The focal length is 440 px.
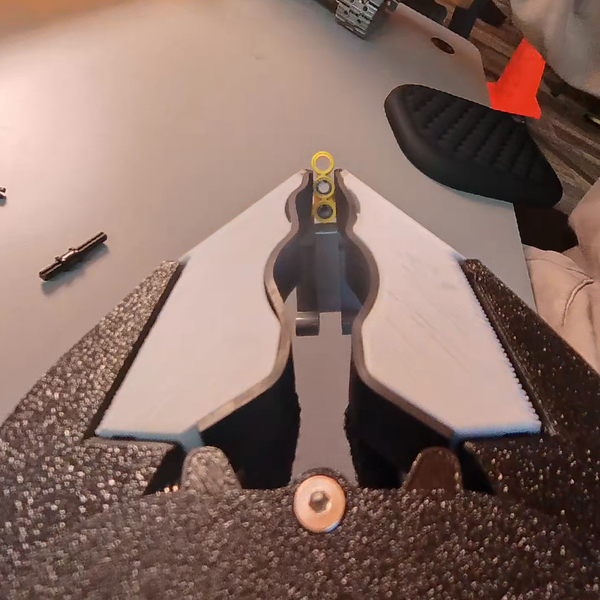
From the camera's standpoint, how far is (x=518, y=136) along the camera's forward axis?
408 mm

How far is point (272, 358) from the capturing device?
78 millimetres

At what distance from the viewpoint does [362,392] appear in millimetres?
77

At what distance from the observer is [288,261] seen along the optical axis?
102mm

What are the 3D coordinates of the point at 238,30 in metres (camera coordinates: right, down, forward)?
(-0.052, -0.232, 0.347)

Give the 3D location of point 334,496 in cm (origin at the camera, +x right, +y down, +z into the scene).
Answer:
(0.5, 2.3, 5.9)

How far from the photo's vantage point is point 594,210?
32.3cm

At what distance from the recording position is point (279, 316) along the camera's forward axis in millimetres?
85

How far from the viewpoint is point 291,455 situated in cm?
19.3

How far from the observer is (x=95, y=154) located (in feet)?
0.760

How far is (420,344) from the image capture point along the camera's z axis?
7.9cm
